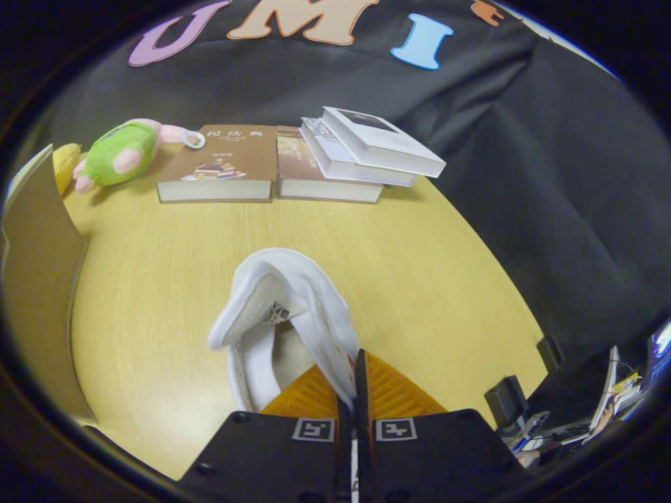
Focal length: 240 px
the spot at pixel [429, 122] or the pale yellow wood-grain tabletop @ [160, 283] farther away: spot at pixel [429, 122]
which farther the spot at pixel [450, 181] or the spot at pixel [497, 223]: spot at pixel [450, 181]
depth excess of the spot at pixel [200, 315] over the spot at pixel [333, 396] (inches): 4.0
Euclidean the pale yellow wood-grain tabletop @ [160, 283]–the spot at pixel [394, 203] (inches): 15.4
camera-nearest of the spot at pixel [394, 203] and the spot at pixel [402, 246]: spot at pixel [402, 246]
